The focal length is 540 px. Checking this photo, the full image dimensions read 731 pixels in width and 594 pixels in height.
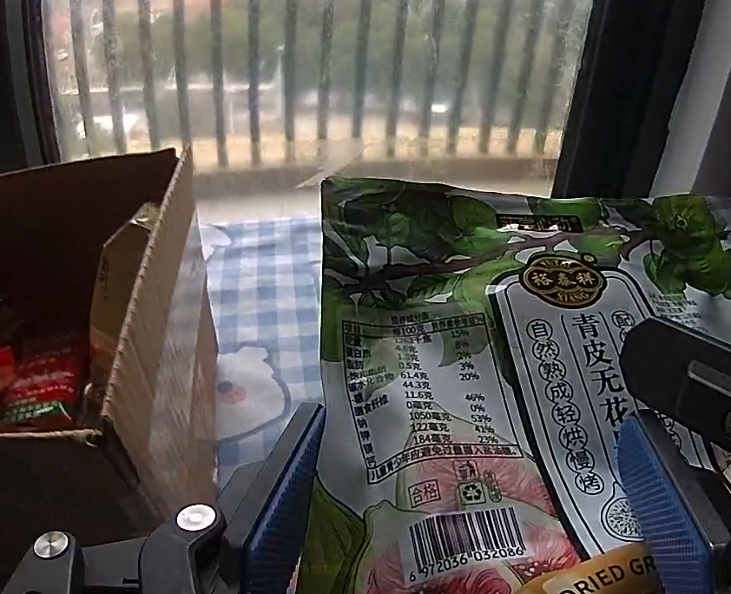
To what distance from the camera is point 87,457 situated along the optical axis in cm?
13.0

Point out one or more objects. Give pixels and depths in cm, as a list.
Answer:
- table (263, 280): 43.0 cm
- railing (332, 36): 60.3 cm
- cardboard box (63, 332): 27.7 cm

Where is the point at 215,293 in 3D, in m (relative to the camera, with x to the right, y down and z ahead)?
(-0.121, -0.002, 0.417)

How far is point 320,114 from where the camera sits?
2.184 feet

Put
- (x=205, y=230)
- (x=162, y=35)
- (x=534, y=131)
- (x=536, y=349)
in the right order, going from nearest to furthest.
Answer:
(x=536, y=349), (x=205, y=230), (x=162, y=35), (x=534, y=131)

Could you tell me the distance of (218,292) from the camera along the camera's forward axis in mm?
417

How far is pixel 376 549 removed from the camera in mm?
108

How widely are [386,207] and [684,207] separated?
0.114 meters

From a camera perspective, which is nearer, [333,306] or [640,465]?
[640,465]

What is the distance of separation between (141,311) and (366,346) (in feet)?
0.286

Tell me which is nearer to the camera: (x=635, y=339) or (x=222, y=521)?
(x=222, y=521)

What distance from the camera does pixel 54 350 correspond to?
0.838ft

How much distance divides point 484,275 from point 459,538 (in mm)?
78

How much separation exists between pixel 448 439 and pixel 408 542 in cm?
2.7

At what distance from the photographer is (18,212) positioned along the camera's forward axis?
26.4cm

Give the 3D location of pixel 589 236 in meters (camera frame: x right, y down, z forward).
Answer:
(0.075, -0.020, 0.168)

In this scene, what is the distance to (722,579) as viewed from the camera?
2.23 inches

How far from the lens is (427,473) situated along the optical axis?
117mm
